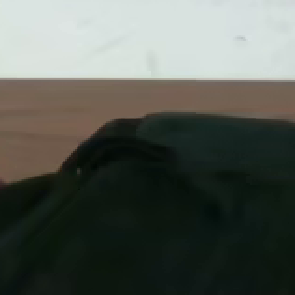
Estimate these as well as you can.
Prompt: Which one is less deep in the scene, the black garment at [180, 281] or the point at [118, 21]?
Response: The black garment at [180, 281].

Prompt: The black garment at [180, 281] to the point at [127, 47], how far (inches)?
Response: 13.9 inches.

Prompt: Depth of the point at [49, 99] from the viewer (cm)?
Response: 59.2 centimetres.

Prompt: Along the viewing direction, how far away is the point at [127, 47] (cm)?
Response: 60.3 centimetres.

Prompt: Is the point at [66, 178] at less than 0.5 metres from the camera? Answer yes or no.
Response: Yes.

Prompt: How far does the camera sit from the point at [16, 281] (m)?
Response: 0.297 metres.

